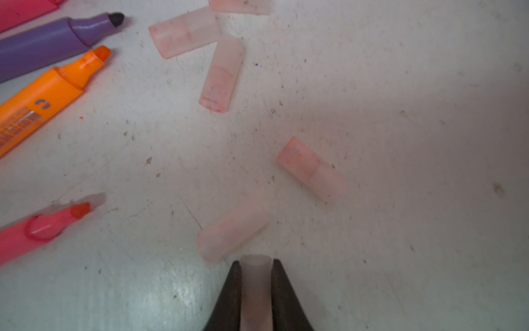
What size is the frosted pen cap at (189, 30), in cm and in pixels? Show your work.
Actual span ≈ 3.5 cm
Endpoints: (154, 43), (217, 21)
Span in pixels = √((217 − 154)² + (43 − 21)²) = 67 px
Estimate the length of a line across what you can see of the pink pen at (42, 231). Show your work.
Actual span ≈ 1.4 cm
Endpoints: (35, 215), (48, 242)
Span in pixels = √((48 − 35)² + (242 − 215)²) = 30 px
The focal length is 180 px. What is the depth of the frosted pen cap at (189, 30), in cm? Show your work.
Depth = focal length × actual span ÷ span in pixels = 180 × 3.5 ÷ 67 = 9.4 cm
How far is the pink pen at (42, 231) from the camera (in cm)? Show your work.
Depth = focal length × actual span ÷ span in pixels = 180 × 1.4 ÷ 30 = 8.4 cm
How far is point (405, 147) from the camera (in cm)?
10.5
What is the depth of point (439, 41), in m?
0.112
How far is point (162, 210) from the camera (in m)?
0.101
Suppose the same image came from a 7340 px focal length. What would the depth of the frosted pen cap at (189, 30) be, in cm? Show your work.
Depth = focal length × actual span ÷ span in pixels = 7340 × 3.5 ÷ 67 = 383.4 cm
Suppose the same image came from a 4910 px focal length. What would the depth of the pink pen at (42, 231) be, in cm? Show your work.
Depth = focal length × actual span ÷ span in pixels = 4910 × 1.4 ÷ 30 = 229.1 cm
